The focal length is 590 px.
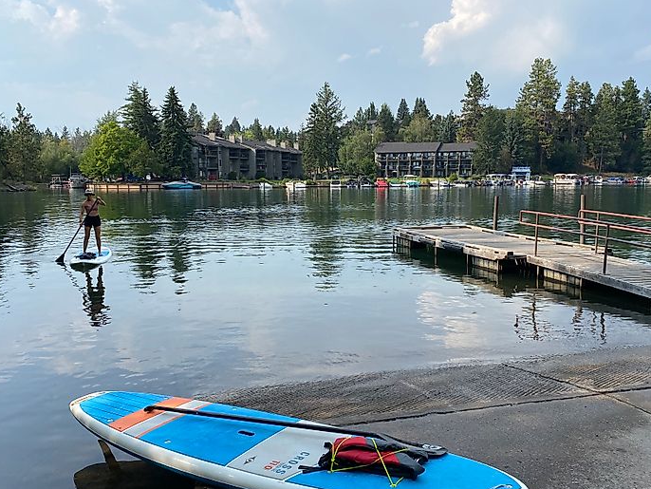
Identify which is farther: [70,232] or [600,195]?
[600,195]

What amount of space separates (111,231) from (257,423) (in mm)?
29895

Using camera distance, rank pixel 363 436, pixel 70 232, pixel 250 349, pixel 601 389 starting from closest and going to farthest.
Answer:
pixel 363 436, pixel 601 389, pixel 250 349, pixel 70 232

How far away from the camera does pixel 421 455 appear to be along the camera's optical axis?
4.82m

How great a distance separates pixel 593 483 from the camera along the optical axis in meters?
4.85

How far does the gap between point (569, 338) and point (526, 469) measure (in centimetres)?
730

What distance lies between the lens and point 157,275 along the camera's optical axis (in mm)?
18881

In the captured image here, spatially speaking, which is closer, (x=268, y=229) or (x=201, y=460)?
(x=201, y=460)

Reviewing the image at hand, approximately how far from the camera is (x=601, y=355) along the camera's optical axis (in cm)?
893

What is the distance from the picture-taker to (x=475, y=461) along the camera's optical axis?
4895 millimetres

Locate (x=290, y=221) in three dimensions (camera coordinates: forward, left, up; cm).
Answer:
(3961, 230, 152)

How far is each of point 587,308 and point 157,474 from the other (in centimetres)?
1150

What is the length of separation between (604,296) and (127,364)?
11.9m

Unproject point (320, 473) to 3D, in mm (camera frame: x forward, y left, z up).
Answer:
(4735, 41, -1841)

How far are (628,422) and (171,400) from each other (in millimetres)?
4983

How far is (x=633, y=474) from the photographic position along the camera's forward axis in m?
5.00

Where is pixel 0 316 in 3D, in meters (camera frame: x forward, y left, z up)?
(13.58, 7.32, -1.63)

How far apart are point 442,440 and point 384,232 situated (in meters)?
27.8

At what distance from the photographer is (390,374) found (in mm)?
8366

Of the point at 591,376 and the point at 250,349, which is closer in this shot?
the point at 591,376

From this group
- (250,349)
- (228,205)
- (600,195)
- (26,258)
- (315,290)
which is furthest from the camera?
(600,195)

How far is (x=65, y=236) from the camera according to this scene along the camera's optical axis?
1173 inches

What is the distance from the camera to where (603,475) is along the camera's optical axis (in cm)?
500
